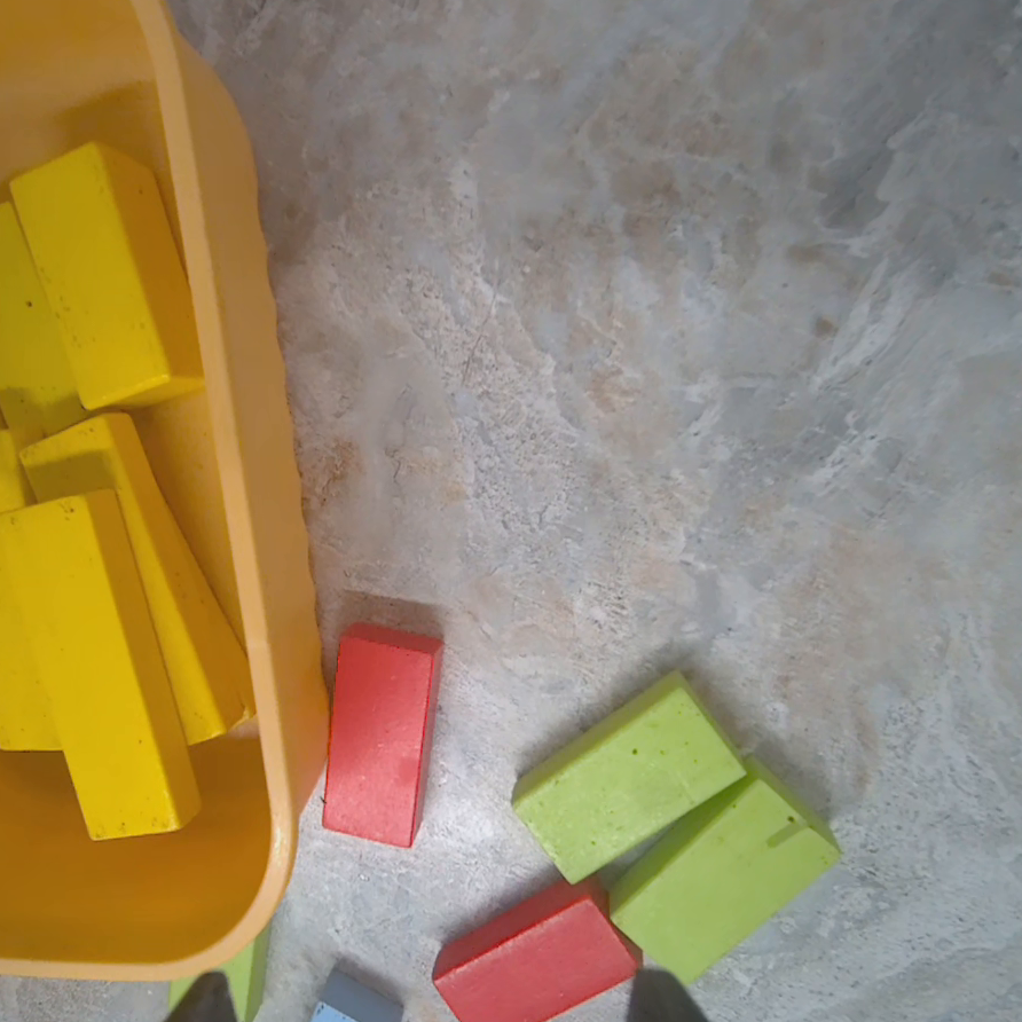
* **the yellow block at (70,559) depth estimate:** 205 mm.
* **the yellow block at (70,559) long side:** 89 mm.
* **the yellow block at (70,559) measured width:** 32 mm.
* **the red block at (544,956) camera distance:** 236 mm.
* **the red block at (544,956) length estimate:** 59 mm.
